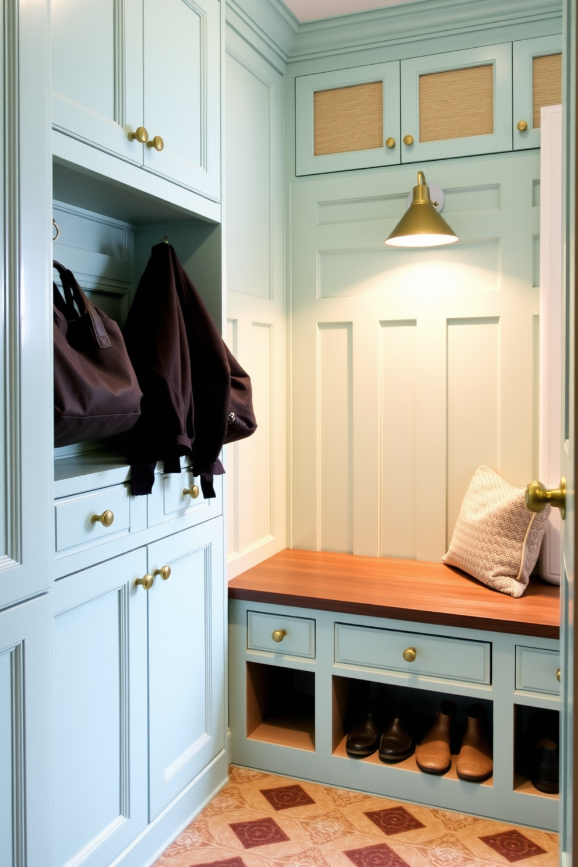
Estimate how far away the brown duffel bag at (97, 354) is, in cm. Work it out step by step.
Edge pixels: (57, 261), (59, 446)
True size parallel to the image plane ≈ 37.5 cm
Apparent size = sqrt((59 - 57)^2 + (446 - 261)^2) = 185 px
Focal length ≈ 730 px
Distance from the camera = focal length * true size / apparent size = 730 * 37.5 / 185 = 148.0 cm
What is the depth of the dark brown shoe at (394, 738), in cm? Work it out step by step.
Edge pixels: (398, 707), (397, 762)
True size parallel to the image plane ≈ 16.4 cm
Apparent size = sqrt((398 - 397)^2 + (762 - 707)^2) = 55 px
Distance from the camera = focal length * true size / apparent size = 730 * 16.4 / 55 = 217.7 cm
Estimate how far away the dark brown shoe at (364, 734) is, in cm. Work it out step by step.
Edge pixels: (369, 705), (361, 757)
True size parallel to the image plane ≈ 16.1 cm
Apparent size = sqrt((369 - 361)^2 + (757 - 705)^2) = 53 px
Distance from the camera = focal length * true size / apparent size = 730 * 16.1 / 53 = 221.8 cm
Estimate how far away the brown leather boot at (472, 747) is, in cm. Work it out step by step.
Edge pixels: (474, 703), (474, 781)
True size parallel to the image plane ≈ 22.6 cm
Apparent size = 781 - 703 = 78 px
Distance from the camera = focal length * true size / apparent size = 730 * 22.6 / 78 = 211.5 cm
